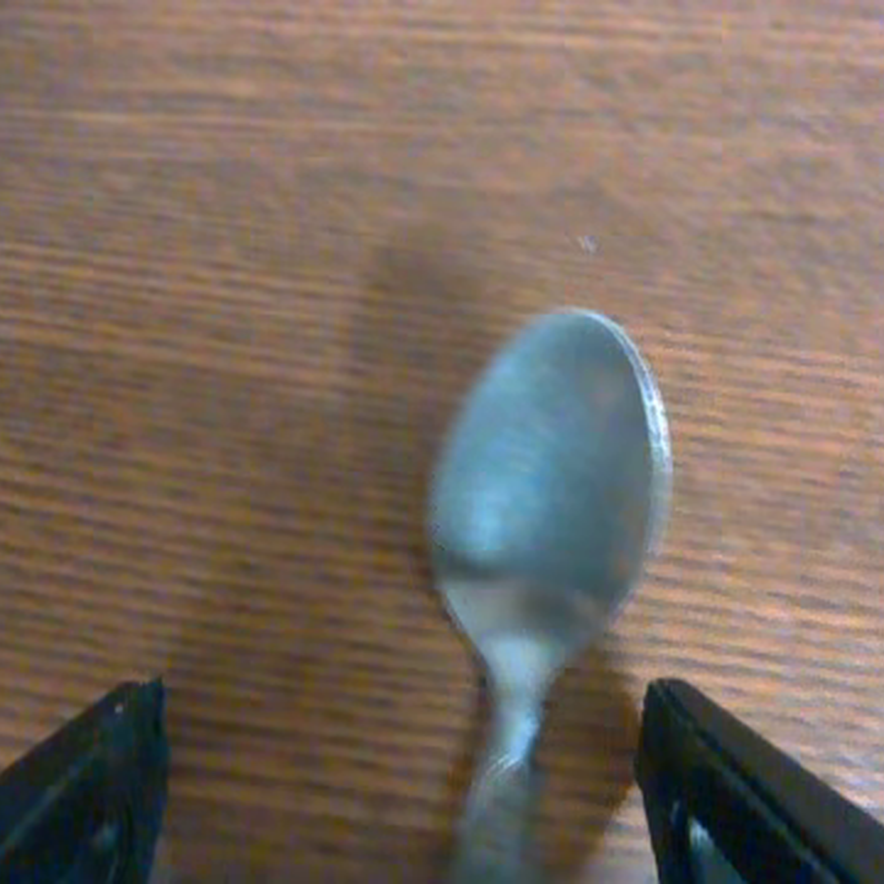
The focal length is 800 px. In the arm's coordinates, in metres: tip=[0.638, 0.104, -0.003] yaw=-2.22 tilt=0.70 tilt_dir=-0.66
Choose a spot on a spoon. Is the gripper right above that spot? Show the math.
Spoon: at (551, 470)
Where the gripper would land: (402, 719)
Error right in the picture: about 0.018 m
Error up in the picture: about 0.030 m
Picture right, in the arm's axes = (cos(yaw), sin(yaw)) = (cos(-2.22), sin(-2.22)) = (-0.605, -0.797)
Picture up, in the arm's axes = (-sin(yaw), cos(yaw)) = (0.797, -0.605)
Move = error right * picture right + error up * picture up = 0.018 * (-0.605, -0.797) + 0.030 * (0.797, -0.605) = (0.013, -0.032) m
Goal = tip + move = (0.638, 0.104) + (0.013, -0.032) = (0.651, 0.072) m
Distance to move = sqrt(0.013^2 + (-0.032)^2) = 0.035 m
Lined up (within 0.02 m)? 0.035 >= 0.02, so no
